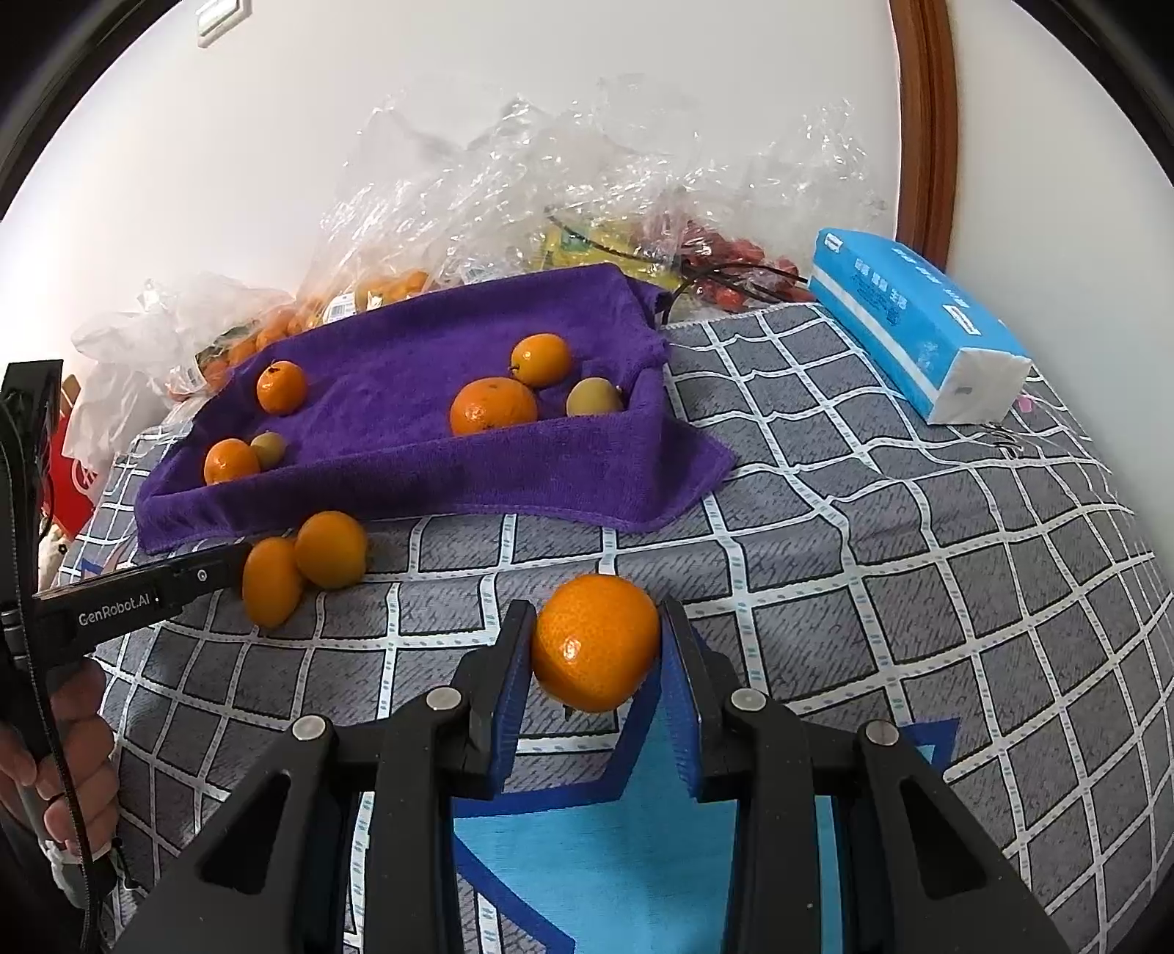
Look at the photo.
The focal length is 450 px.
Would the round orange tangerine located at <596, 641> have to move rightward in the image to sit directly above or below the whole blue tissue pack?
yes

Does nudging the whole blue tissue pack toward the left edge of the picture mean closing in on the round orange tangerine located at <596, 641> sideways?
yes

Picture a shutter sliding down over the image from the top. Which gets covered first: the whole blue tissue pack or the round orange tangerine located at <596, 641>?
the whole blue tissue pack

